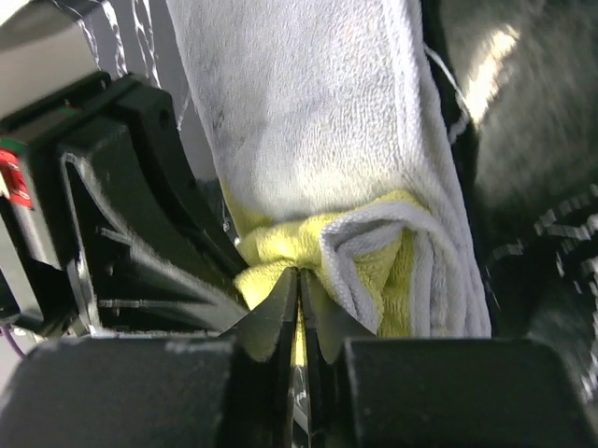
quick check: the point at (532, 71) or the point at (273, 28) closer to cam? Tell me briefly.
the point at (532, 71)
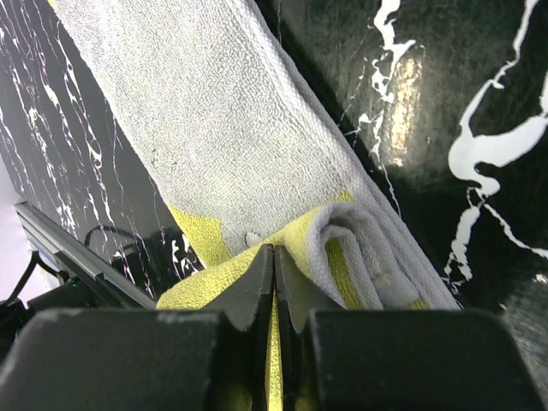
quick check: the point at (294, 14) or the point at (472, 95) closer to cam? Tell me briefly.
the point at (472, 95)
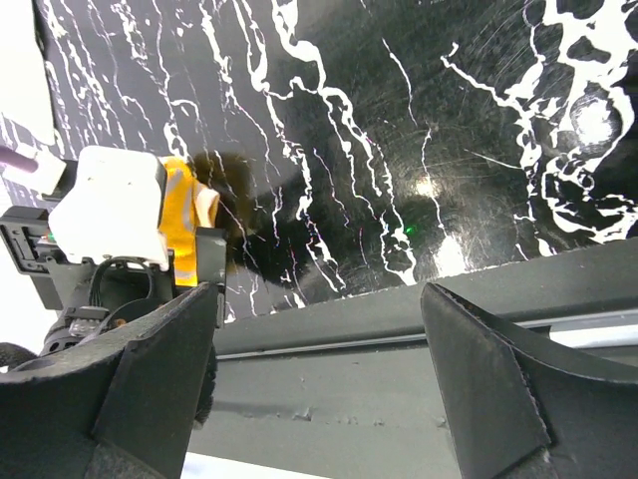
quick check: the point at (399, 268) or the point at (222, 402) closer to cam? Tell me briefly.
the point at (399, 268)
